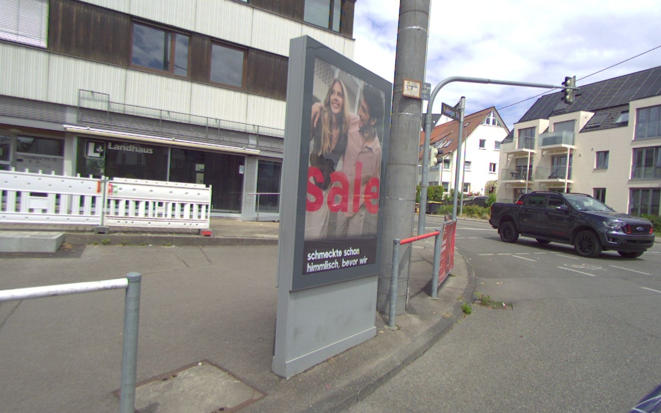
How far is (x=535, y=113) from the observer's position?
4033 cm

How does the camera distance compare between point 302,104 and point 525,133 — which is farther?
point 525,133

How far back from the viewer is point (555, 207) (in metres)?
12.7

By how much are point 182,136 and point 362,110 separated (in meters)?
11.2

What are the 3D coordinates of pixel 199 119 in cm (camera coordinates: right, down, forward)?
(-453, -289, 1374)

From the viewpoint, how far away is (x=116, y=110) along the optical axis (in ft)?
40.7

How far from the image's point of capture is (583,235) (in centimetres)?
1161

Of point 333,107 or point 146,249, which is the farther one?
point 146,249

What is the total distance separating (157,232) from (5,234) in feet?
8.58

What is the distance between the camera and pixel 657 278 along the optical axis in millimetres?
8379

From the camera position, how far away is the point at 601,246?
443 inches

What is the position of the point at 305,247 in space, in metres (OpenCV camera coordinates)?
(-0.21, 0.32, 3.26)

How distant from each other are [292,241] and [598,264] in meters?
9.68

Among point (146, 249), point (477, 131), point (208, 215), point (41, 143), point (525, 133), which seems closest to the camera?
point (146, 249)

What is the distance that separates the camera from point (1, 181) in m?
7.09

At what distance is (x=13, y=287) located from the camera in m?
4.79

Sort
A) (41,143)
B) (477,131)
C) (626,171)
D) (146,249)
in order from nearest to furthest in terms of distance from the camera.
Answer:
(146,249) → (41,143) → (626,171) → (477,131)

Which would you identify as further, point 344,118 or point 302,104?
point 344,118

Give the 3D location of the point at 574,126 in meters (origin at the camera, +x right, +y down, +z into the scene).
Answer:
(20.23, -6.37, 33.83)

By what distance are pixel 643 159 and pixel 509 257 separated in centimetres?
2740

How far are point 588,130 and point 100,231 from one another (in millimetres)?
35774

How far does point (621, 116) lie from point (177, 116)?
32648 millimetres

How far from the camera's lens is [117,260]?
6.61 metres
